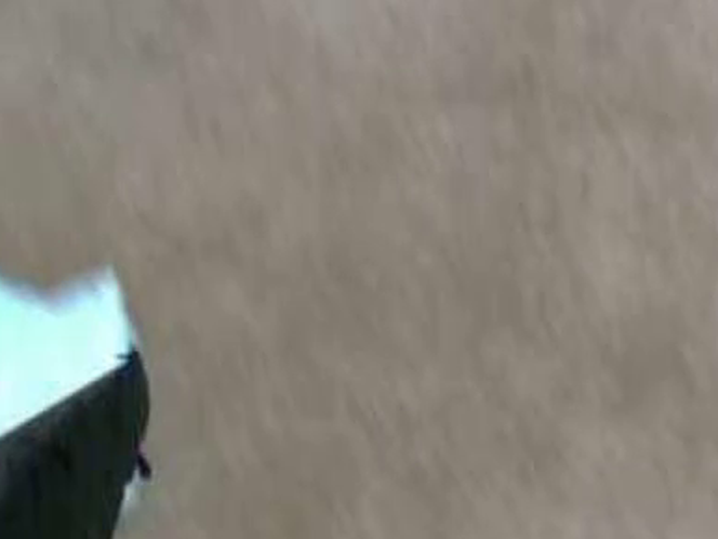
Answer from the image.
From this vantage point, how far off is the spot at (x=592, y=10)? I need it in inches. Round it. Roughly 20 in
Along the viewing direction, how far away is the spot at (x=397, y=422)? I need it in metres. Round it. Roughly 0.37 m
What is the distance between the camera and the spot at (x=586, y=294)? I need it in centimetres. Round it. Roughly 39 cm
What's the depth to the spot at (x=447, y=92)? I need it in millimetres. Roughly 471 mm
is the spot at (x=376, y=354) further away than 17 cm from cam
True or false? True
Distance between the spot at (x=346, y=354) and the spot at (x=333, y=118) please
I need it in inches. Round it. Roughly 5 in
